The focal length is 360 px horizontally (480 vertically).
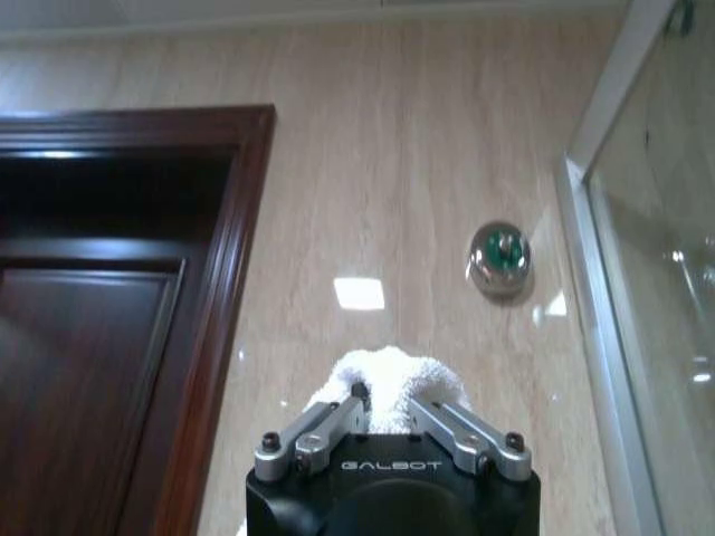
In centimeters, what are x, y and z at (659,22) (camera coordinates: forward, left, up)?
(40.1, -33.4, 21.1)

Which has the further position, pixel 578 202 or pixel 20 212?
pixel 20 212

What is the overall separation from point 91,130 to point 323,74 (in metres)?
0.48

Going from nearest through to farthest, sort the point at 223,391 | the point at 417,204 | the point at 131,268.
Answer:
the point at 223,391 < the point at 417,204 < the point at 131,268

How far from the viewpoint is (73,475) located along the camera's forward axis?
609mm

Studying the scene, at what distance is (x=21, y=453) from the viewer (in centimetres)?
63.7

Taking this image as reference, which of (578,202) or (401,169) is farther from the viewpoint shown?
(401,169)

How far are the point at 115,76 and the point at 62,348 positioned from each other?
46.6 cm

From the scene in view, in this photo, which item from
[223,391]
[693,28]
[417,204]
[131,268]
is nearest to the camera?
[693,28]

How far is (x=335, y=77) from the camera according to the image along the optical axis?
75.6 centimetres

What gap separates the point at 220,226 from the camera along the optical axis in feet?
2.05

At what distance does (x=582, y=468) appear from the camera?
45.0 centimetres

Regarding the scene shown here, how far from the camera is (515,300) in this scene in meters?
0.54

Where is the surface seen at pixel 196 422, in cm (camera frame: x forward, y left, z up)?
(50.1, 23.0, -15.5)

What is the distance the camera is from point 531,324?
0.53m

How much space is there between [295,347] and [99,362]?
428 millimetres

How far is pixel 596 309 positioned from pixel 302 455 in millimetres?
504

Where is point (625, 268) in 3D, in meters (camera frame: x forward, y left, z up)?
(0.496, -0.366, 0.006)

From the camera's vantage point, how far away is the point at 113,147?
0.71m

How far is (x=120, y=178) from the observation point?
744 mm

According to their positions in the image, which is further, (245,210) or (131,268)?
(131,268)

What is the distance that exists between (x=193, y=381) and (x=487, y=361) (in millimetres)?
425

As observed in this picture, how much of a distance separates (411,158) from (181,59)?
22.35 inches
